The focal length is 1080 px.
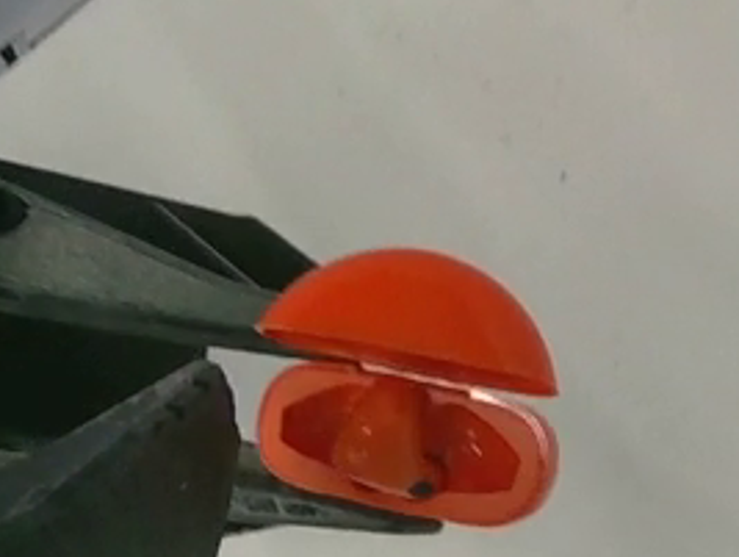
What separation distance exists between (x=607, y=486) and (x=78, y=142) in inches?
13.66

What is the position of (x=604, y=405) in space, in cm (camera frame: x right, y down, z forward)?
(9.5, 5.1, 42.7)

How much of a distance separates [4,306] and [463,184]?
12.72 inches

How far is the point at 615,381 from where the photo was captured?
1.407 ft

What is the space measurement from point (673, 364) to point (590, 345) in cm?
3.6

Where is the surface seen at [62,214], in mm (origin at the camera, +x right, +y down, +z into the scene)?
(-51, -11, 189)

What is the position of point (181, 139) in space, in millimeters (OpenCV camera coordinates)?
(-95, -72, 574)

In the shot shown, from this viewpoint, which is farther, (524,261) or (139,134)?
(139,134)

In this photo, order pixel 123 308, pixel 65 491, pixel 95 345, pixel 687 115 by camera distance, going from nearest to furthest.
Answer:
pixel 65 491 < pixel 123 308 < pixel 95 345 < pixel 687 115

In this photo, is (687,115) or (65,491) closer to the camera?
(65,491)

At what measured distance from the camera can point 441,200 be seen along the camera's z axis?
49.4cm

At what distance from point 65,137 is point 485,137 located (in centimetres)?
24.5

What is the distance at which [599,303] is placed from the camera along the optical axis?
0.443m

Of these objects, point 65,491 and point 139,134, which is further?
point 139,134

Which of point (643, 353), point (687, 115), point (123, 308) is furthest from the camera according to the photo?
point (687, 115)

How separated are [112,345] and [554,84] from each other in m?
0.314

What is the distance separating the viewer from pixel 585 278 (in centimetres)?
45.0

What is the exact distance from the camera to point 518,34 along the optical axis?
508mm

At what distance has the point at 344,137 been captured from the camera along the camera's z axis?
530 millimetres

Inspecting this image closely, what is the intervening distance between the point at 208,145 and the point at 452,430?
41.7cm

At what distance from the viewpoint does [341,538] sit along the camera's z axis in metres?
0.458

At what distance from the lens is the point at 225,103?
0.570 meters

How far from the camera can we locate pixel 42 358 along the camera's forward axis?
218 millimetres
